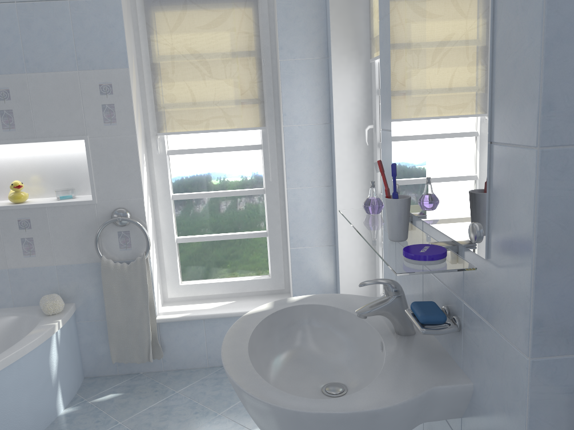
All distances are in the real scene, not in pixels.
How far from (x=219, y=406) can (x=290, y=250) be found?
34.8 inches

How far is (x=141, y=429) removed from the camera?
2348 mm

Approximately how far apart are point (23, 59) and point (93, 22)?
39 centimetres

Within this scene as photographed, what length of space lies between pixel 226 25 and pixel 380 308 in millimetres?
1997

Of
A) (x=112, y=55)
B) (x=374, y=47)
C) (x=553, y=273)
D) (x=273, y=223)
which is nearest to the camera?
(x=553, y=273)

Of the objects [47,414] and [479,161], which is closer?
[479,161]

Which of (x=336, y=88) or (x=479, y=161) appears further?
(x=336, y=88)

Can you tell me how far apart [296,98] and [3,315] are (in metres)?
1.92

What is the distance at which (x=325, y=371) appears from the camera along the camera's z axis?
137cm

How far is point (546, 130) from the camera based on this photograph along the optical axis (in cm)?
73

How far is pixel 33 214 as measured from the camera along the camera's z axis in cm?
266

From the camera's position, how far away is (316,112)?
265 centimetres

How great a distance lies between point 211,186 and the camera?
2897 millimetres

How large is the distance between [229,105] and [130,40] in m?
0.60

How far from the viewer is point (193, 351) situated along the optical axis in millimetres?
2869

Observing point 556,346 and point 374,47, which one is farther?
point 374,47

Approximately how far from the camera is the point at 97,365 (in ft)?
9.34

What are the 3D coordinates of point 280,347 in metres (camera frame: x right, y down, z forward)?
(-0.02, 0.38, 1.45)

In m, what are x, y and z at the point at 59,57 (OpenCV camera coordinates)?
(-1.13, -0.78, 2.52)

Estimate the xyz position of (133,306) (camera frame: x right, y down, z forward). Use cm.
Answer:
(-82, 49, 272)

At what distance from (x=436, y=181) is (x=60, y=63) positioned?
212 cm

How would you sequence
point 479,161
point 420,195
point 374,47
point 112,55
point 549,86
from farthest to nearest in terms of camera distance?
point 112,55 > point 374,47 > point 420,195 > point 479,161 > point 549,86

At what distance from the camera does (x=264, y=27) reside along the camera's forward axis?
2732mm
